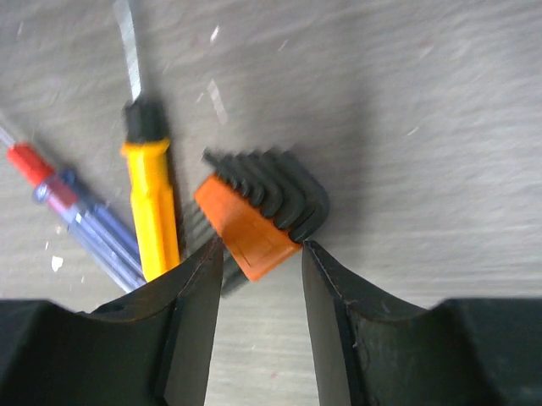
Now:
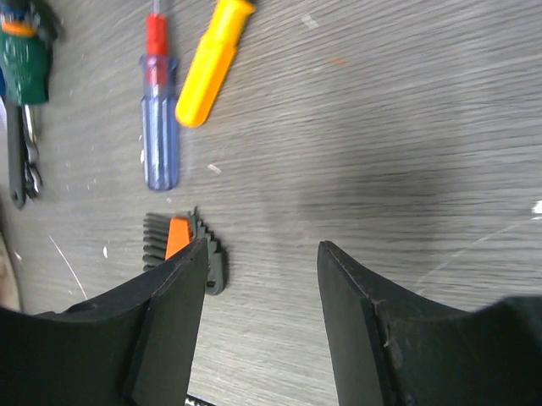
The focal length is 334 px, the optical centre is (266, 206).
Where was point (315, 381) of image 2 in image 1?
out of view
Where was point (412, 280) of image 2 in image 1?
hidden
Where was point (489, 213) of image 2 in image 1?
hidden
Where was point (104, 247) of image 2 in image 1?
hidden
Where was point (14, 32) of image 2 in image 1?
out of view
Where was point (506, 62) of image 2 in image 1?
[422, 234]
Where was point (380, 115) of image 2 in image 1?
hidden
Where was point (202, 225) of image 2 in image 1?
hidden
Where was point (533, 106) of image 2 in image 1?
[443, 270]
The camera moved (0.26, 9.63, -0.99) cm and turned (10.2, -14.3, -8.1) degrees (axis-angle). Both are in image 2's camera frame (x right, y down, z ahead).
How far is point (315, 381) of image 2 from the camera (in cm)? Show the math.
Match in image 1: out of view, so can't triangulate
Depth by eye ≈ 19.3 cm
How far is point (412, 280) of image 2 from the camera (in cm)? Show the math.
Match in image 1: hidden, so can't triangulate
Depth by eye ≈ 15.2 cm
